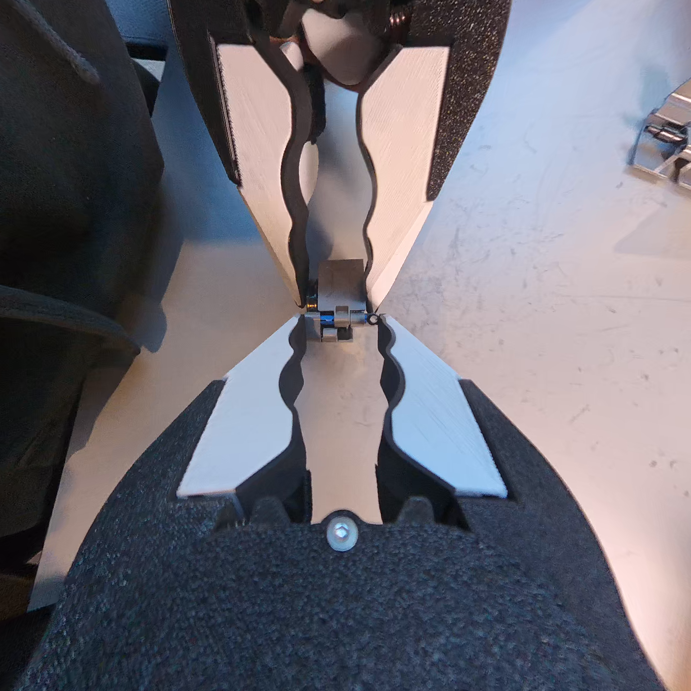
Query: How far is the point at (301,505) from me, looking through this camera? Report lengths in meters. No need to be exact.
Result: 0.18
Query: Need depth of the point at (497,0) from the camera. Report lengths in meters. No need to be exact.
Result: 0.07
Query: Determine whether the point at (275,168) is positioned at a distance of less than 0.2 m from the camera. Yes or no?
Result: Yes.
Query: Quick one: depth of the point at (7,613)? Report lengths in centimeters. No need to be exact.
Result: 17
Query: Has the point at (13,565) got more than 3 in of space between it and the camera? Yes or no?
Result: Yes.
